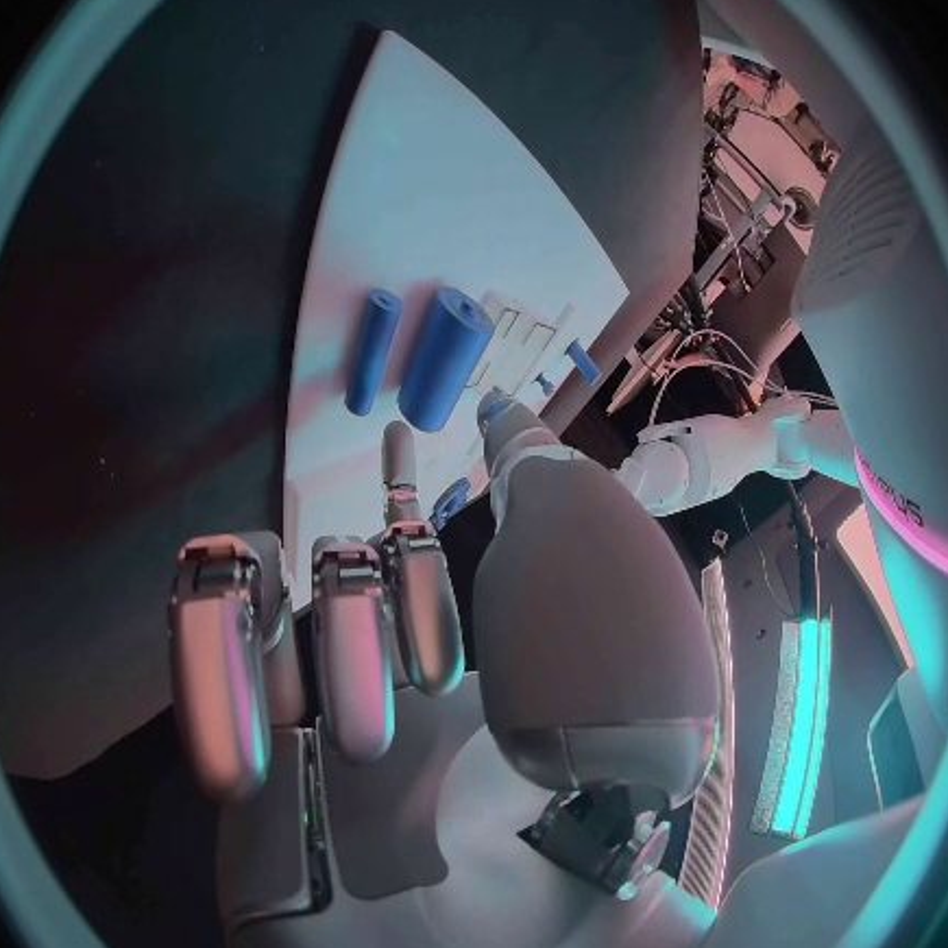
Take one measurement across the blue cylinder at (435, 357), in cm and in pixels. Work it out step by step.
True span ≈ 3.0 cm
Edge pixels: (414, 347), (469, 374)
Span in pixels = √((469 − 414)² + (374 − 347)²) = 61 px
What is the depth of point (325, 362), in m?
0.12
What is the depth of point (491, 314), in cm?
16.2
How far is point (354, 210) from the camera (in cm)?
7.5
